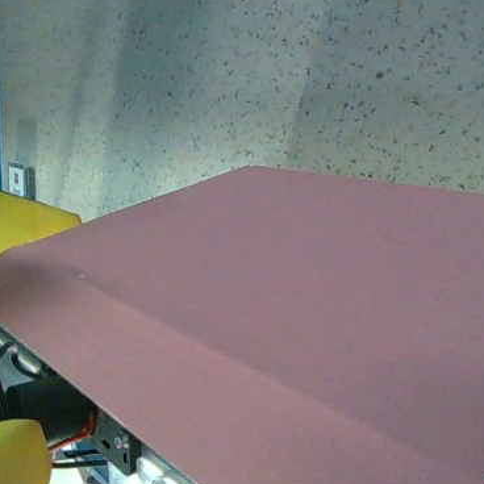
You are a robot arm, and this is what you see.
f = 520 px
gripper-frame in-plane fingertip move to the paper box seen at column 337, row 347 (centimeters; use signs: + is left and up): (-0.8, 0.2)
